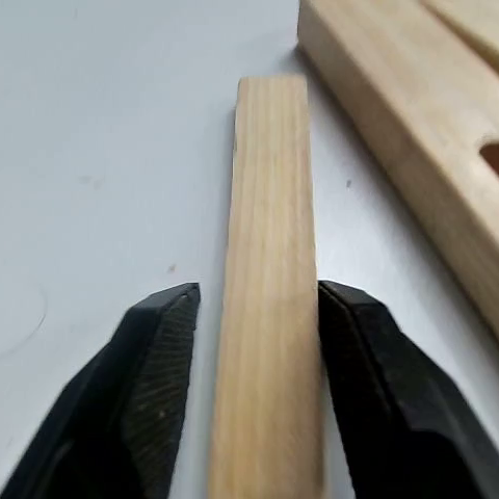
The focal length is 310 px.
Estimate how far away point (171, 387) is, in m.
0.075
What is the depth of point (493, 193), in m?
0.086
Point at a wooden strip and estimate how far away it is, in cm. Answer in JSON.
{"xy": [268, 415], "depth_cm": 7.6}
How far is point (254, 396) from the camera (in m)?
0.078
